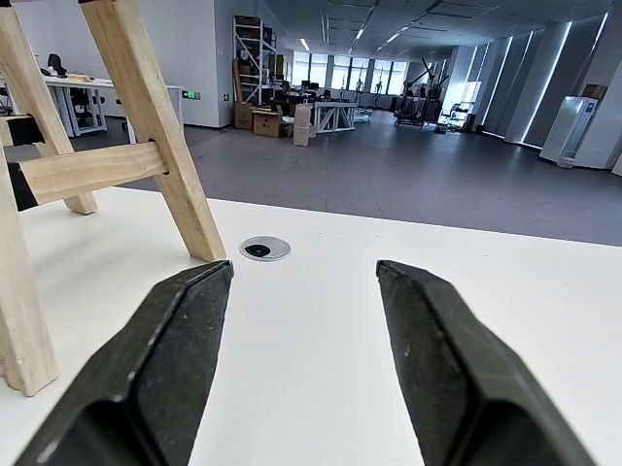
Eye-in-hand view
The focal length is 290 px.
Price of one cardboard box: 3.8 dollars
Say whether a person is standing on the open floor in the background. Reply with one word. No
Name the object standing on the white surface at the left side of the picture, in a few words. A wooden frame with slanted legs
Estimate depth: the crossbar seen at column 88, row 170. About 7.7in
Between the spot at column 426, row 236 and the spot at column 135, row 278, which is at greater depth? The spot at column 426, row 236
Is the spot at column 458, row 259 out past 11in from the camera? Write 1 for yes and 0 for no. 1
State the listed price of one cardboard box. 3.8 dollars
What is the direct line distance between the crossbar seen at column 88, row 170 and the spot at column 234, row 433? About 7.4in
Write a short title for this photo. White tabletop in an open office
